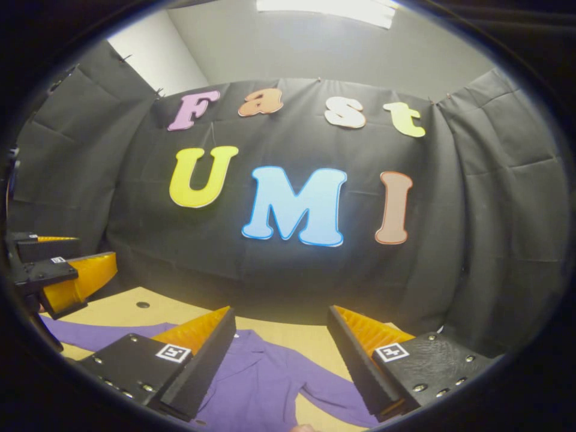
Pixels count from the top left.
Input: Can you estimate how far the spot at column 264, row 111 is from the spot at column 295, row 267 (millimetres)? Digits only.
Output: 765
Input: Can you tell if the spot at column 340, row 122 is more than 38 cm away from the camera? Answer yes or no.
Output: yes
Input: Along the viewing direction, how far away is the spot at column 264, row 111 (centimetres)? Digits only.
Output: 76.0
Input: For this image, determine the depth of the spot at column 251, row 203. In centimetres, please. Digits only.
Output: 67.6
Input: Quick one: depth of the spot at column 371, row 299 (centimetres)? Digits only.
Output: 60.4
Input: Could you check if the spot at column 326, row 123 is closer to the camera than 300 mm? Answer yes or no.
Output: no
